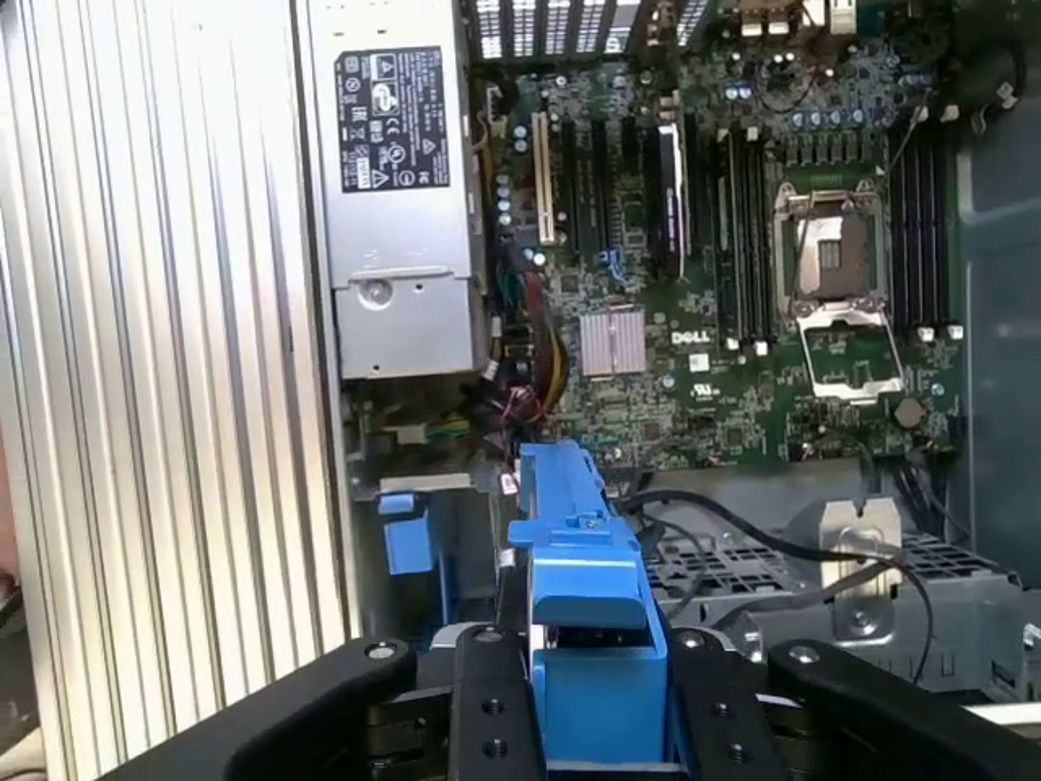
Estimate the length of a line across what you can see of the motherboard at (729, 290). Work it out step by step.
Physical size ≈ 29.6 cm
Edge pixels: (711, 42), (742, 464)
Apparent size = sqrt((742 - 711)^2 + (464 - 42)^2) = 423 px
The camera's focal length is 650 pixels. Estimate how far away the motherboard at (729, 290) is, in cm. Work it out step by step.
Depth = focal length * physical size / apparent size = 650 * 29.6 / 423 = 45.5 cm
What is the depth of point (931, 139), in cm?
44.4
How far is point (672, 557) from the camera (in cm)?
46.8
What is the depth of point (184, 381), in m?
0.493
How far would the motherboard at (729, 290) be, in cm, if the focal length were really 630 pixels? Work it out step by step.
Depth = focal length * physical size / apparent size = 630 * 29.6 / 423 = 44.1 cm
